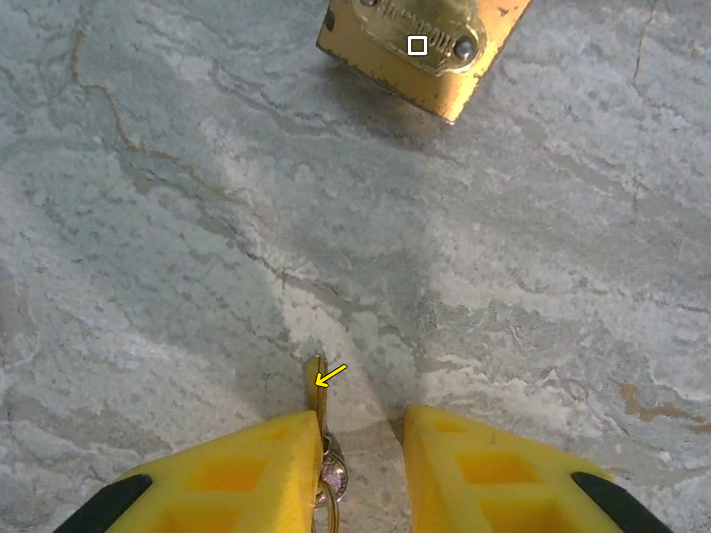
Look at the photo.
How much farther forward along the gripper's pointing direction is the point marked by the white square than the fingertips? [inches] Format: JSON {"answer_in": 0.4}
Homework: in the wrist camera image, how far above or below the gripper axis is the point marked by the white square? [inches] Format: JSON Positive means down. {"down_in": -2.9}
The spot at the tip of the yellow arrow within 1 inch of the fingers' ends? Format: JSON {"answer": true}
